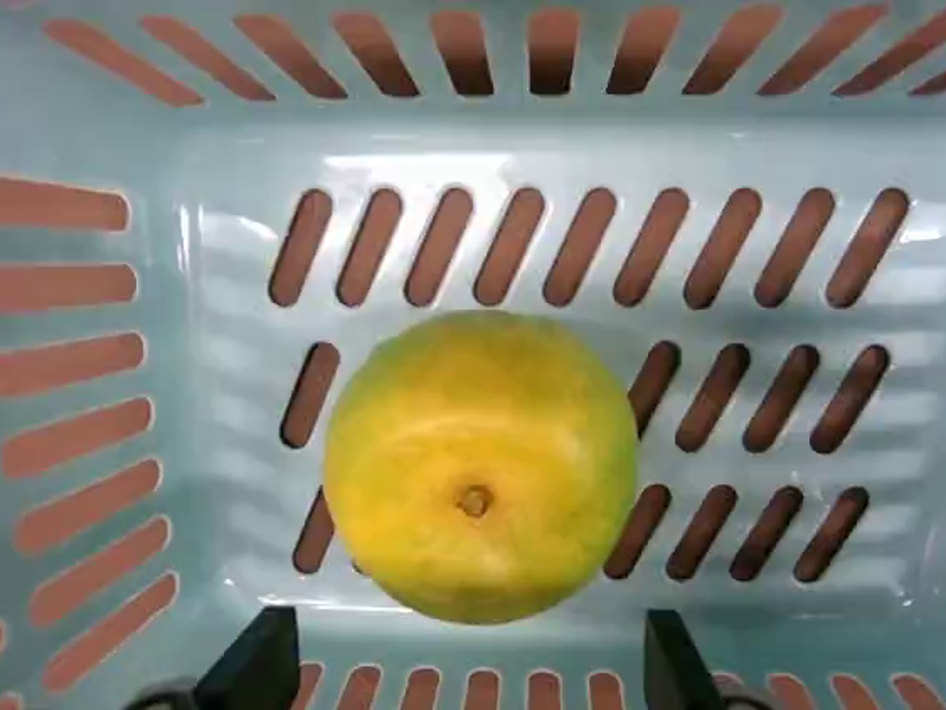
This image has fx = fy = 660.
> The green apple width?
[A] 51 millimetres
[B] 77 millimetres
B
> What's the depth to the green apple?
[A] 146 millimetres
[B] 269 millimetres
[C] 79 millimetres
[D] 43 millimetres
A
